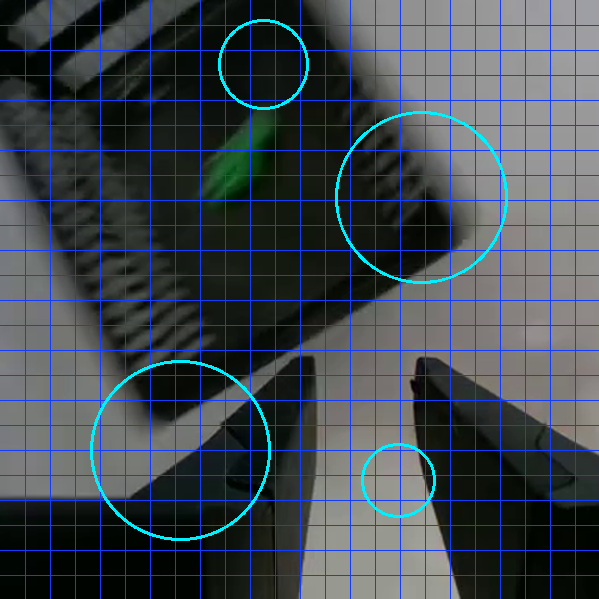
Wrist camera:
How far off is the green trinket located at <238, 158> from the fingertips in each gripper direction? Left by 1.7 in, up by 1.3 in, forward by 4.4 in.
